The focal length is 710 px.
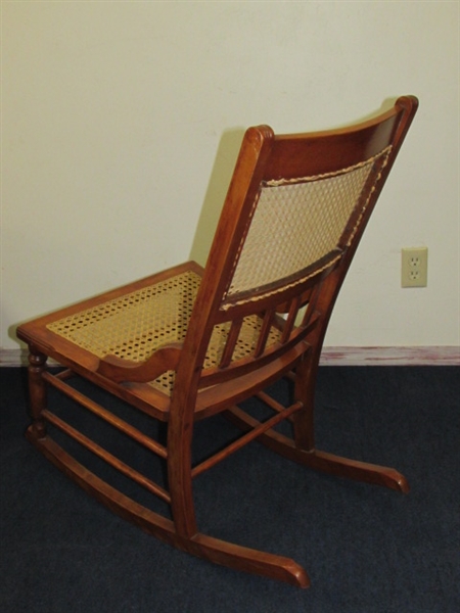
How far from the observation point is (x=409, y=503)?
1.48m

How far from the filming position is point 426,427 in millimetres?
1691

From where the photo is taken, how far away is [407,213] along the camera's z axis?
1.75 meters

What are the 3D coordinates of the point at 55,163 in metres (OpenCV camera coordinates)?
(-0.42, -0.34, 1.72)

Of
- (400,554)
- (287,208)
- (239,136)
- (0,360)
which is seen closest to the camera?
(287,208)

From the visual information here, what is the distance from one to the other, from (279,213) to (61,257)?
994mm

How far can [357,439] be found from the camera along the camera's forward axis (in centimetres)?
166

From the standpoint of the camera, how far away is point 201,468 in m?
1.28

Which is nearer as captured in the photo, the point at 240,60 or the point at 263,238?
the point at 263,238

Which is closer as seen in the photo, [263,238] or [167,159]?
[263,238]

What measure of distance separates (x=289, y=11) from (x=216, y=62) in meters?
0.19

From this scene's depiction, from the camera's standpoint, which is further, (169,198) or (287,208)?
(169,198)

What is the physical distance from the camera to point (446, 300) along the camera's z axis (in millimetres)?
1851

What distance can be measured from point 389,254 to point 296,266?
29.3 inches

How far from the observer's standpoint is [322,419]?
173 cm

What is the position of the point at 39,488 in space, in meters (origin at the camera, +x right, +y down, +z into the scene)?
(-0.41, 0.39, 1.54)

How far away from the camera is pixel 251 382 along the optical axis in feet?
4.15

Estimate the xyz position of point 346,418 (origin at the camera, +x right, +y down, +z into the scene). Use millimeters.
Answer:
(282, 272, 1732)

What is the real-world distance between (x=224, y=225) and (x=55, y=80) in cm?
90

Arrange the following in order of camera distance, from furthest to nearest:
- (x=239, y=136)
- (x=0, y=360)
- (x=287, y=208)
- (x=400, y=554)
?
1. (x=0, y=360)
2. (x=239, y=136)
3. (x=400, y=554)
4. (x=287, y=208)

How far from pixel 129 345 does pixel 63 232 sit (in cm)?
57

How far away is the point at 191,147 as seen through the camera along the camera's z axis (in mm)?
1682

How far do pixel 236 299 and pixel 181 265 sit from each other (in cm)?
59
